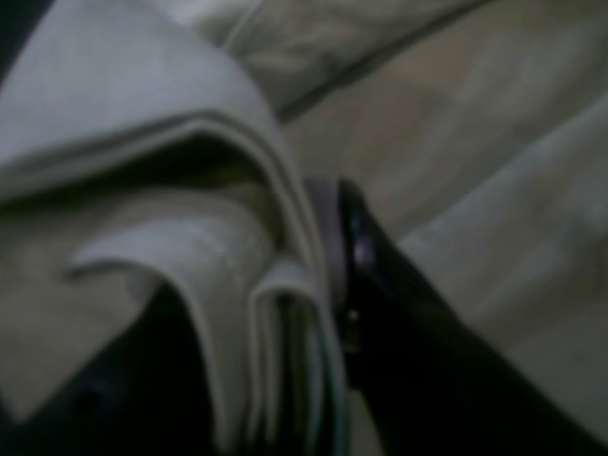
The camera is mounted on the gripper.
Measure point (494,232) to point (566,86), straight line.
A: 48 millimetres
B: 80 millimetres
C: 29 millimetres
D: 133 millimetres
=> A
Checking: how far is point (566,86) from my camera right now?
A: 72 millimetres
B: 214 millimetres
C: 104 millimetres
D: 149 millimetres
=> D
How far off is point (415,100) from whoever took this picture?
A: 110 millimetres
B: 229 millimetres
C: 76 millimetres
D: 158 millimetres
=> D
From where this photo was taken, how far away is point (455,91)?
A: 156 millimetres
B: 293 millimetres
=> A
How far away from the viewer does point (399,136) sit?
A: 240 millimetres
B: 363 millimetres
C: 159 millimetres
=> C
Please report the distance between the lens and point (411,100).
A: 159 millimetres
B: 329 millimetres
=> A
